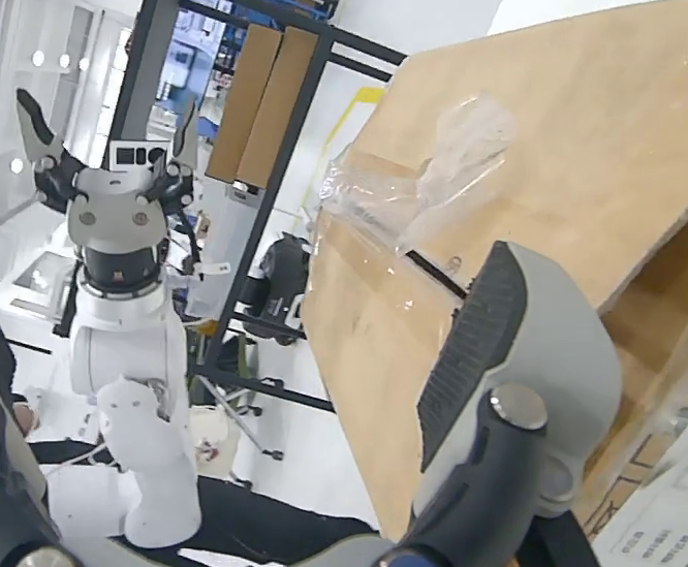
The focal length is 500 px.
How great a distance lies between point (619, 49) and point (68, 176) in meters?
0.33

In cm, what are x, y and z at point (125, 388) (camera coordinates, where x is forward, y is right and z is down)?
(42.1, -18.8, 9.7)

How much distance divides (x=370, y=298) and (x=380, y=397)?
63 mm

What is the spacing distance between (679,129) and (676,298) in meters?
0.05

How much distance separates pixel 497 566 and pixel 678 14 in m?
0.17

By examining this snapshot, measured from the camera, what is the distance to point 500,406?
7.7 cm

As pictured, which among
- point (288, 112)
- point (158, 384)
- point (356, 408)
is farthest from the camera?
point (288, 112)

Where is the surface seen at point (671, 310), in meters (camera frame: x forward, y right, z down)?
(0.155, 0.090, 0.008)

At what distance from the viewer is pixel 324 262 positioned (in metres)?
0.43

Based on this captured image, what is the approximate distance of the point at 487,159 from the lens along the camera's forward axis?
0.23m

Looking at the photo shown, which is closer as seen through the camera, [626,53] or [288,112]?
[626,53]

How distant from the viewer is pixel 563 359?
0.08 metres

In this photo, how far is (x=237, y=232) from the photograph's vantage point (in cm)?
96.2

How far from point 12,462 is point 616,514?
0.17 metres

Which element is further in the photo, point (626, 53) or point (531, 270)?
point (626, 53)

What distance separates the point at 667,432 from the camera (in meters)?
0.16

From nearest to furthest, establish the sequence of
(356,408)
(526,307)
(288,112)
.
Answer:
(526,307) → (356,408) → (288,112)

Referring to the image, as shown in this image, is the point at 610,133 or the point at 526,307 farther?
the point at 610,133

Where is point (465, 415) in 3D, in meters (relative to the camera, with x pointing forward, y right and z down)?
(0.082, 0.018, 0.020)

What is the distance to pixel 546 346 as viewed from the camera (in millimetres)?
84

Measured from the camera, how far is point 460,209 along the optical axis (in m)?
0.23

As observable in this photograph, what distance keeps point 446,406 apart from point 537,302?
2.2 centimetres

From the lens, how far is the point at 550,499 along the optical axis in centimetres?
8.2
